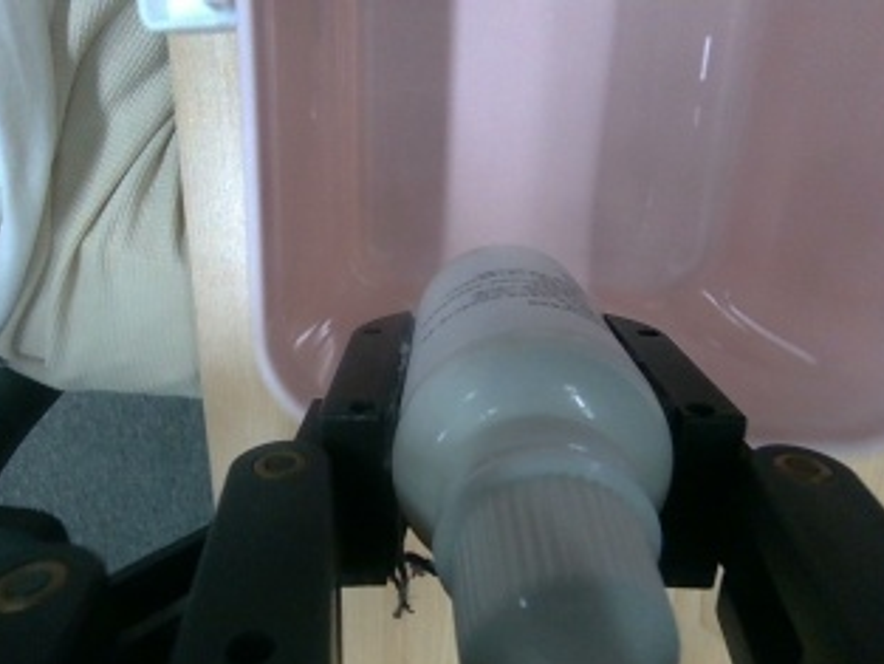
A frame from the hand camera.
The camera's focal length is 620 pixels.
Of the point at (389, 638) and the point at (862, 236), the point at (389, 638) is lower.
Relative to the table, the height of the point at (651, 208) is zero millimetres.
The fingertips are one hundred forty-six millimetres off the table.
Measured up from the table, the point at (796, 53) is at nineteen millimetres.
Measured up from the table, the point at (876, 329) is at ninety-eight millimetres.
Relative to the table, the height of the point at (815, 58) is twenty-nine millimetres.
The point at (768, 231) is twenty-four millimetres above the table.
